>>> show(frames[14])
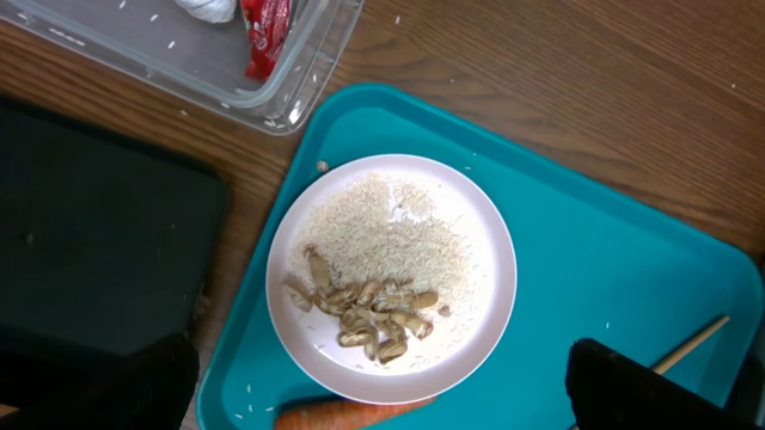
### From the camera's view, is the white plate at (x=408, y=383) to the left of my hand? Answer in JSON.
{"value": false}

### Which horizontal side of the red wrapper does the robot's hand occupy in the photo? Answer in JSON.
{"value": "right"}

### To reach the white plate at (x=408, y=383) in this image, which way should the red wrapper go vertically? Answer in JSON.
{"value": "down"}

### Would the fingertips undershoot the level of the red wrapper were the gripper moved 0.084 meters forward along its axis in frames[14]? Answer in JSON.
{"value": true}

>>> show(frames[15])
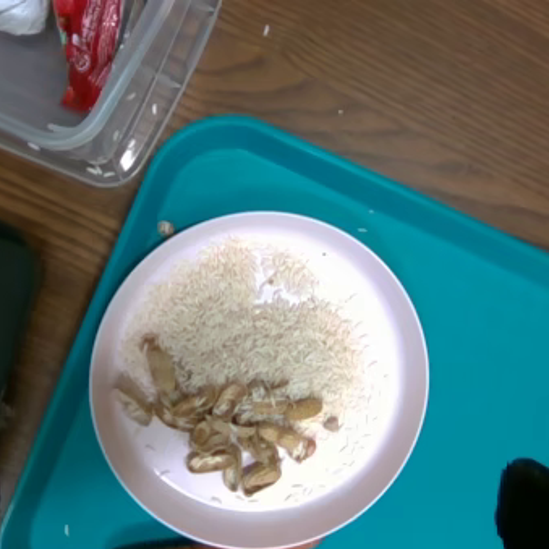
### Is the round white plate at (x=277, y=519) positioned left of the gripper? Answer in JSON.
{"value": false}

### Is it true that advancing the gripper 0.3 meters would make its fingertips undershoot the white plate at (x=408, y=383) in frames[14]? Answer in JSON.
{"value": false}

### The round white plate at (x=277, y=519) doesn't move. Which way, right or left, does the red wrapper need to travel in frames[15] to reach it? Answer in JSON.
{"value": "right"}

